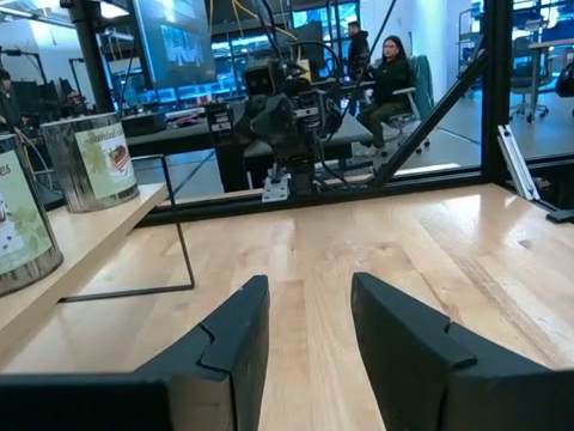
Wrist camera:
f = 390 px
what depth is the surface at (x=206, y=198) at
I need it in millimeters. 871
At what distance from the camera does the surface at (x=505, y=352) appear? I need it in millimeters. 64
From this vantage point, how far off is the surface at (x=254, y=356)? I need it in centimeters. 7.6
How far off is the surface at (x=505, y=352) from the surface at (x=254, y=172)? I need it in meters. 1.056
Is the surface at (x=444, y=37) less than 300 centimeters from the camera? nope
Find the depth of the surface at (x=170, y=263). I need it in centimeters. 59.4
